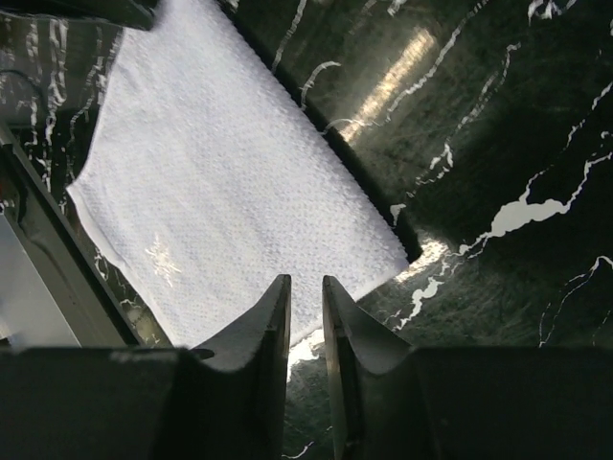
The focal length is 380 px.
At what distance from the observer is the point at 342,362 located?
0.217 feet

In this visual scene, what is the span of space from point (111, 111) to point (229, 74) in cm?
14.1

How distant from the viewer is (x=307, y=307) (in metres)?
0.232

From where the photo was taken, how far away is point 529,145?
14.1 cm

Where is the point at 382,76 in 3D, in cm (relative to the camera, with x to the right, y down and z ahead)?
(3.2, -7.0, 16.6)

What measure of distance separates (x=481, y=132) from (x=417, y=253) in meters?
0.061

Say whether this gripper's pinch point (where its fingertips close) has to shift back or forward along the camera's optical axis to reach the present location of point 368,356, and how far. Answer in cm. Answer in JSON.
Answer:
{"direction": "back", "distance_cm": 7.8}

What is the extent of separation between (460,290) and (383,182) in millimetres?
62

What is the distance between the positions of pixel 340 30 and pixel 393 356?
0.154 meters

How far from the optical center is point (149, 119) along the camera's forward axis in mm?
268

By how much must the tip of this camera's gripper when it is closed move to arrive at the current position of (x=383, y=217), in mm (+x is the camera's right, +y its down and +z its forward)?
(38, -28, 36)

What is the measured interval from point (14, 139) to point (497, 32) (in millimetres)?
533

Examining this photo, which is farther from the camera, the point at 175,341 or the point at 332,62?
the point at 175,341

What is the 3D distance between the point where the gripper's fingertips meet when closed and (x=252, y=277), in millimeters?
113

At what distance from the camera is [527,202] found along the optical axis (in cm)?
14.6

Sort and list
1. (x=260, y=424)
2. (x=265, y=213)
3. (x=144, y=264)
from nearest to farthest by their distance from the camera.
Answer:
(x=260, y=424) → (x=265, y=213) → (x=144, y=264)

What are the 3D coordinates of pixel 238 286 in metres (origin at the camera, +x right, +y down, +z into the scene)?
(-0.052, 0.037, 0.268)

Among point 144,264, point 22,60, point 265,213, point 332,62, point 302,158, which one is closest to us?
point 332,62

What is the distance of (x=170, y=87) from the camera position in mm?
245

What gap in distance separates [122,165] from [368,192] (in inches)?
8.85

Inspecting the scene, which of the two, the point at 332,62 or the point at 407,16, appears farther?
the point at 332,62

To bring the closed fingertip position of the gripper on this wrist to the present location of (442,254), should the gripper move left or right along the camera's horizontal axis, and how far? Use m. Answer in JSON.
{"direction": "right", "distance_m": 0.063}

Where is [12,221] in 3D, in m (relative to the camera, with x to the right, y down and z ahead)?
(-0.418, -0.017, 0.521)

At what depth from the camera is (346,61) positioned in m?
0.174

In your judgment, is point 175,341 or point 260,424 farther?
point 175,341

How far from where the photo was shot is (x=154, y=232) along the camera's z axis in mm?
309

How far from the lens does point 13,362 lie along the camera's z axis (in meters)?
0.033
